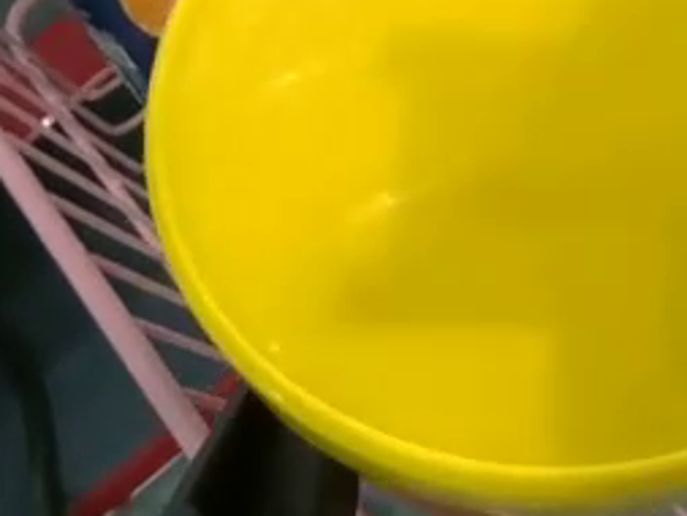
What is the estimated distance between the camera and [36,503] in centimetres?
95.0

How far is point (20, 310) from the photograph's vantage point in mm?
994

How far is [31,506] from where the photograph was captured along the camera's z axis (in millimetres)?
952

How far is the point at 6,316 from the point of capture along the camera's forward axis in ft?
3.276

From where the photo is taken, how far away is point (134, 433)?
3.044ft

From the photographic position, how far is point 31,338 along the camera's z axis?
38.75 inches

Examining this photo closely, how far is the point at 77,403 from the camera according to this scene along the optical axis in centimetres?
95.5
